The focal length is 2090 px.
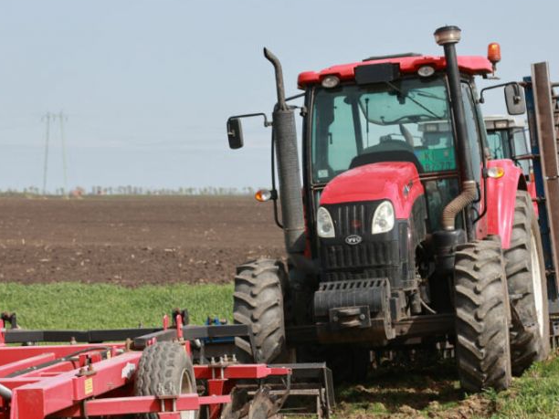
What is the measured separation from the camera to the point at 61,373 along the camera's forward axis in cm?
1055

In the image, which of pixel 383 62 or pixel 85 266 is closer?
pixel 383 62

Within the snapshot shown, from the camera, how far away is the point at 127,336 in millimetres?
14514

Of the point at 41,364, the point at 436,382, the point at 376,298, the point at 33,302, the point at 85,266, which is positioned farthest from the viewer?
the point at 85,266

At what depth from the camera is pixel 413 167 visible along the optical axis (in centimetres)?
1642

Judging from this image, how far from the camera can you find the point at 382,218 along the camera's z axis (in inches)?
597

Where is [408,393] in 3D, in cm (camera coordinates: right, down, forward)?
(103, 147, 1660)

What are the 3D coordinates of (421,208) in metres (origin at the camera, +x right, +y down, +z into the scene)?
(1.11, -0.01, 16.33)

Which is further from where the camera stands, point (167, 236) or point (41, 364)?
point (167, 236)

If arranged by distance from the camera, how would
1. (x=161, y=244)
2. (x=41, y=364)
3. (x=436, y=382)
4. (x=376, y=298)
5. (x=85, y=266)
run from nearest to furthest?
(x=41, y=364), (x=376, y=298), (x=436, y=382), (x=85, y=266), (x=161, y=244)

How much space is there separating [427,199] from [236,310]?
197 cm

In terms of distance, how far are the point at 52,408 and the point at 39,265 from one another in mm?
40913

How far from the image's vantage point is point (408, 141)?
658 inches

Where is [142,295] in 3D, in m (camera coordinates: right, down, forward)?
(-2.25, 1.41, 34.44)

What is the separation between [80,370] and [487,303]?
213 inches

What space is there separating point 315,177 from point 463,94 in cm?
136

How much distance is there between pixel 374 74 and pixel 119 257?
124ft

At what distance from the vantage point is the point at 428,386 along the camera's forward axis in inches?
684

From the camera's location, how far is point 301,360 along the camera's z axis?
1714cm

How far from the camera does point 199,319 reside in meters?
27.9

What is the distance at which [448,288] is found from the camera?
16.5 metres

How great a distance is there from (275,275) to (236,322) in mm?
562

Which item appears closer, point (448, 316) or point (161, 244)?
point (448, 316)
